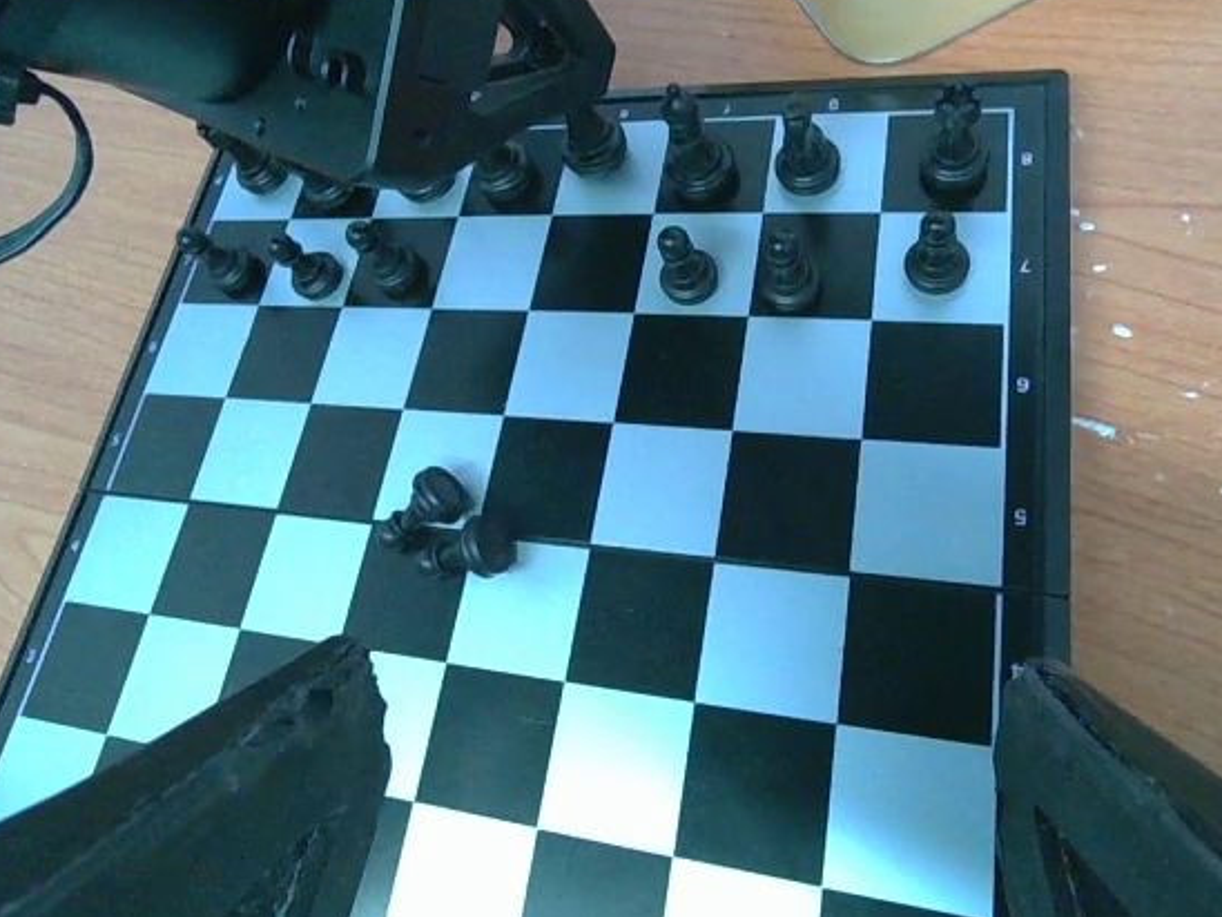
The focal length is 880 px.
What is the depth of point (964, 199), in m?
0.226
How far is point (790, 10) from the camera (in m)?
0.287
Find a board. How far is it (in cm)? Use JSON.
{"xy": [714, 712], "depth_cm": 19.3}
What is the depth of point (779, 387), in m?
0.218
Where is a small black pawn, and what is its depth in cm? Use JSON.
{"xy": [937, 262], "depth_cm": 21.1}
